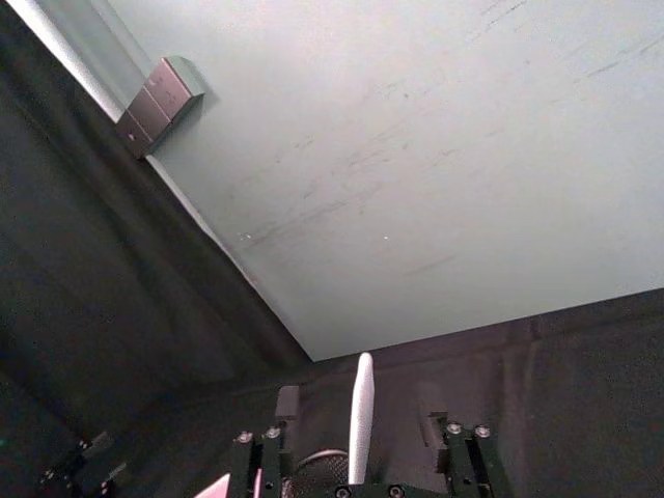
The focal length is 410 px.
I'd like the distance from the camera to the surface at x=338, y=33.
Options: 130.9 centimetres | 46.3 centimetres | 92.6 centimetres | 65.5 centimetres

65.5 centimetres

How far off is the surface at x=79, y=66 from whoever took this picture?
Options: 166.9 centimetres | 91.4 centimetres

91.4 centimetres

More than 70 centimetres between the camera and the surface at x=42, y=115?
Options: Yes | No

Yes

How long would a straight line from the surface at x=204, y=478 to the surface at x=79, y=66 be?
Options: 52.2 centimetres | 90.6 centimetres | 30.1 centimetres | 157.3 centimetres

90.6 centimetres

